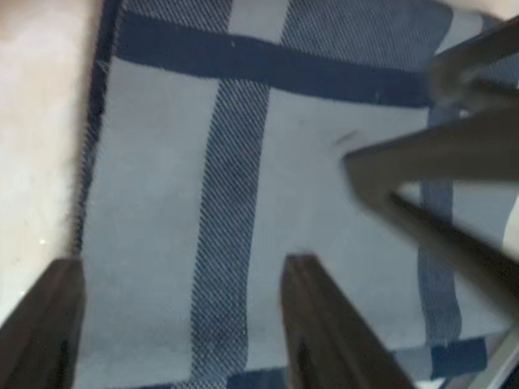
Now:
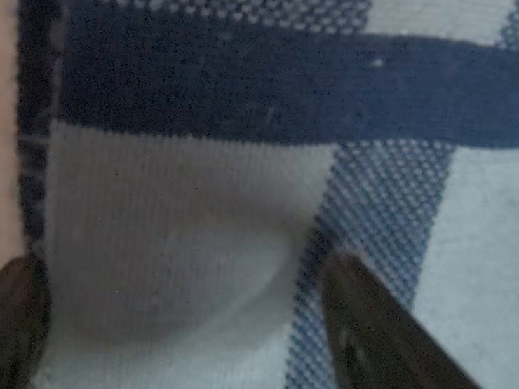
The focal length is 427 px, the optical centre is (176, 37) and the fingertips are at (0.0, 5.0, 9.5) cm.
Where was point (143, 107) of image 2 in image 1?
[147, 54]
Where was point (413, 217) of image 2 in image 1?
[255, 120]
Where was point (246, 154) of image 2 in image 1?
[183, 79]
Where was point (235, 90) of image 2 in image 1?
[180, 50]
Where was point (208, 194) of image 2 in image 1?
[169, 96]
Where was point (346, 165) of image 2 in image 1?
[224, 90]
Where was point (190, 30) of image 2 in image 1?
[164, 25]
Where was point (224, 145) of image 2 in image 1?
[175, 74]
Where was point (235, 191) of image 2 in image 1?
[180, 96]
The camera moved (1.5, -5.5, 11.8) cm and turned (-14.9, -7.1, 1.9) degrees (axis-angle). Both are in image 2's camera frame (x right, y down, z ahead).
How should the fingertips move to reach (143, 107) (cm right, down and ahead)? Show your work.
In image 1: (147, 54)
Lens distortion: small
Corrected for the turn = (147, 54) rotated by (14.9, 7.1, -1.9) degrees = (199, -59)
Disparity in y = -59 - 107 = -166 px
Pixels from centre = -59 - 37 = -96 px
Depth = (focal length * move down - pixels from centre * move ahead) / disparity = (427 * (-5.5) - (-96) * 11.8) / (-166) = (-2348.5 - (-1132.8)) / (-166) = -1215.7 / (-166) = 7.3 cm
Right of the camera = (x - centre x) * depth / focal length = (143 - 176) * 7.3 / 427 = -0.6 cm
Down from the camera = (y - centre y) * depth / focal length = (107 - 37) * 7.3 / 427 = 1.2 cm
Offset = (right, down, depth) - fingertips = (-0.6, 1.2, 7.3) - (0.0, 5.0, 9.5) = (-0.6, -3.8, -2.2) cm
Between the fingers? no
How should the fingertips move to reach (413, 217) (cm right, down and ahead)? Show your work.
In image 1: (255, 120)
Lens distortion: small
Corrected for the turn = (255, 120) rotated by (14.9, 7.1, -1.9) degrees = (311, 5)
Disparity in y = 5 - 217 = -212 px
Pixels from centre = 5 - 37 = -32 px
Depth = (focal length * move down - pixels from centre * move ahead) / disparity = (427 * (-5.5) - (-32) * 11.8) / (-212) = (-2348.5 - (-377.6)) / (-212) = -1970.9 / (-212) = 9.3 cm
Right of the camera: about 5.2 cm
Down from the camera: about 3.7 cm
Offset = (right, down, depth) - fingertips = (5.2, 3.7, 9.3) - (0.0, 5.0, 9.5) = (5.2, -1.3, -0.2) cm
Between the fingers? no
